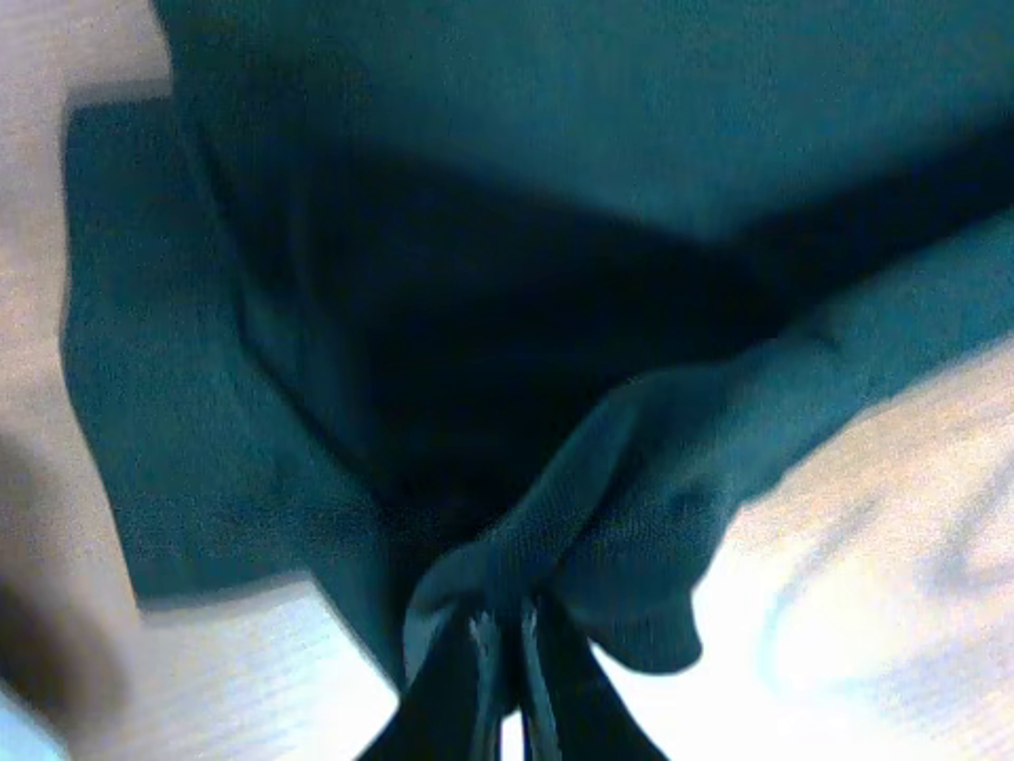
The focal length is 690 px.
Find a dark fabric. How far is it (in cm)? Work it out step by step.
Pixel: (522, 254)
Opposite edges: (64, 343), (985, 343)
Apparent span = 985 - 64 = 921 px
Actual span ≈ 38.1 cm
Distance from the camera = focal length * actual span / apparent span = 690 * 38.1 / 921 = 28.5 cm
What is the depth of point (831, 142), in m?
0.298
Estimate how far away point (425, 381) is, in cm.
26.8
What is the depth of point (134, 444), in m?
0.253
